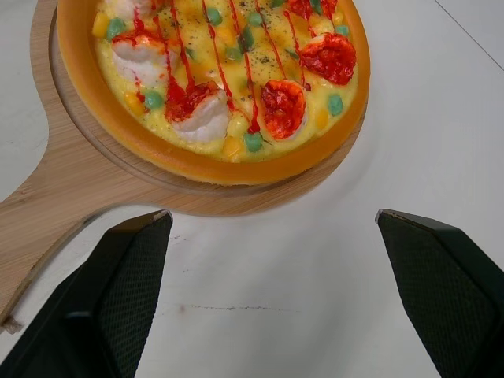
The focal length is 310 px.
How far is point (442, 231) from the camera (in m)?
0.07
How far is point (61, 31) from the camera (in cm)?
13.3
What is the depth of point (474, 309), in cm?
6.1
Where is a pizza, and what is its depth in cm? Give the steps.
Pixel: (228, 78)
Endpoints: (78, 92), (367, 92)
Span in the image = 367 − 78 = 289 px
Physical span ≈ 14.8 cm
Distance from the camera = focal length × physical span / span in the image = 310 × 14.8 / 289 = 15.9 cm
